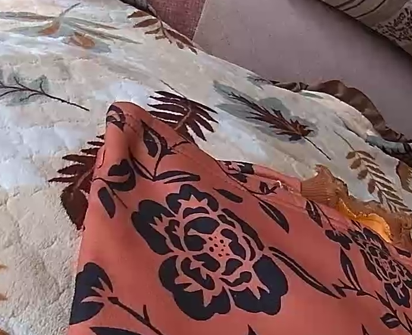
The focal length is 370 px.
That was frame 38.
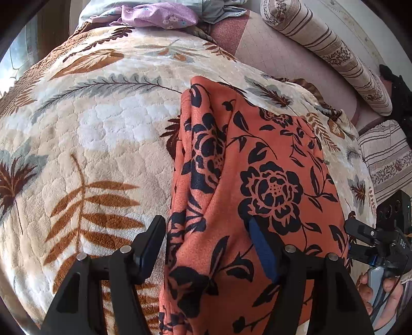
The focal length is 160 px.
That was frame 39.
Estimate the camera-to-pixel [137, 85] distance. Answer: 19.5cm
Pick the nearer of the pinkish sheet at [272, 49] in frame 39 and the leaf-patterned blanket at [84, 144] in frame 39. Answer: the leaf-patterned blanket
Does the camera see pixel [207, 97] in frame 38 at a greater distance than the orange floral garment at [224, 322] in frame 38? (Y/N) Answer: Y
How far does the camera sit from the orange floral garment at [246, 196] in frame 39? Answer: 11.5cm
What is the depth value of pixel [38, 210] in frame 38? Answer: 17.7cm
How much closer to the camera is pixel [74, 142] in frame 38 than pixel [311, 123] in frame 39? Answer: 9.8cm
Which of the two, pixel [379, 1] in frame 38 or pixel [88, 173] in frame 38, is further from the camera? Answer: pixel [379, 1] in frame 38
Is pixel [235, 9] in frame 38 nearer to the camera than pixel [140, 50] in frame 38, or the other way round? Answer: pixel [140, 50] in frame 38
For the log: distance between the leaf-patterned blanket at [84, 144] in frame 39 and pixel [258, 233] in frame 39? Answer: 18.3cm
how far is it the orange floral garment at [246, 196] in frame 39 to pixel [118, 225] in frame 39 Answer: 10.6cm
